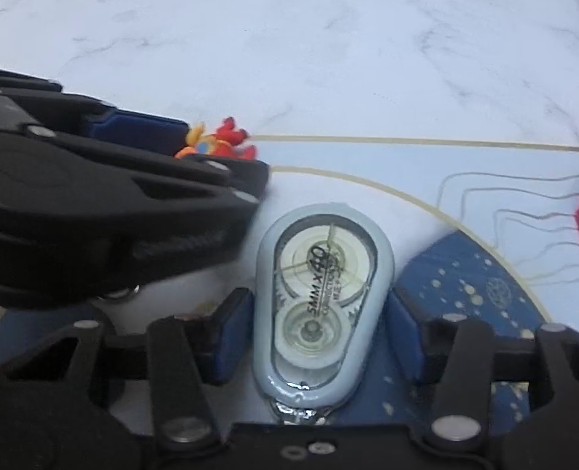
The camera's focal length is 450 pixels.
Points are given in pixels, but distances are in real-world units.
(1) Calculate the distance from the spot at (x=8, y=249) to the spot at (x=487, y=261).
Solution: 18.0 centimeters
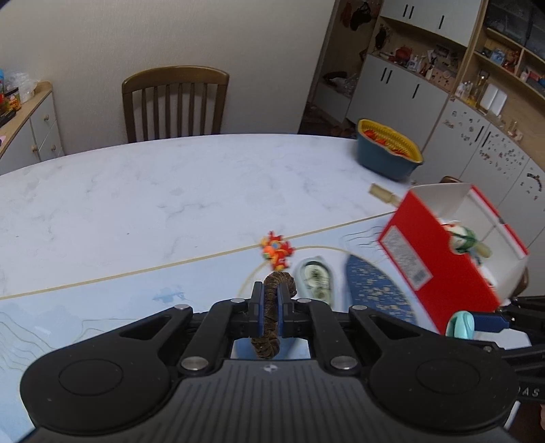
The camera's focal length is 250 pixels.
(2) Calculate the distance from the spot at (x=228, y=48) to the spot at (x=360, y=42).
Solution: 228.9 centimeters
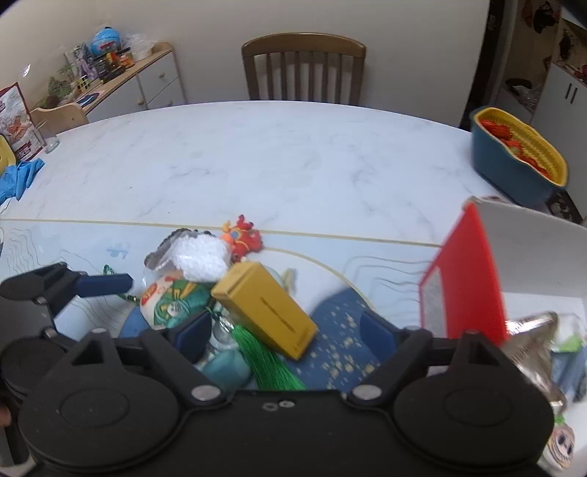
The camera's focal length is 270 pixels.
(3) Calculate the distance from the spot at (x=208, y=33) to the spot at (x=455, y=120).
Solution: 116.5 centimeters
